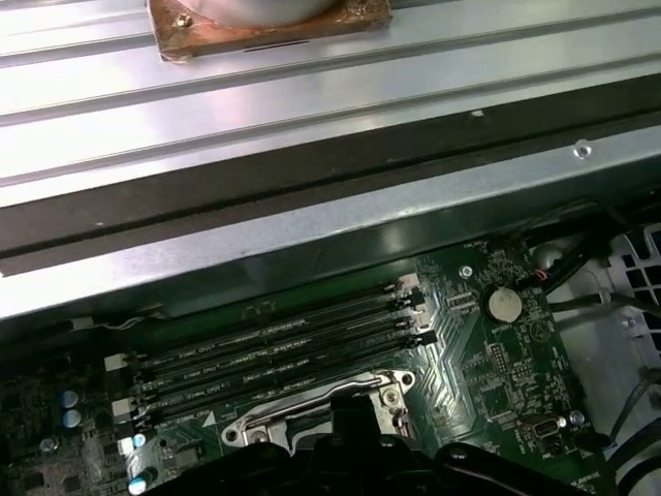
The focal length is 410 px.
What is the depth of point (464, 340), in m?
0.228
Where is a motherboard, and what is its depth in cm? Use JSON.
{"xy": [444, 335], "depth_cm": 22.7}
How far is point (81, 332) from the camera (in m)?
0.175
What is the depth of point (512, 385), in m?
0.226
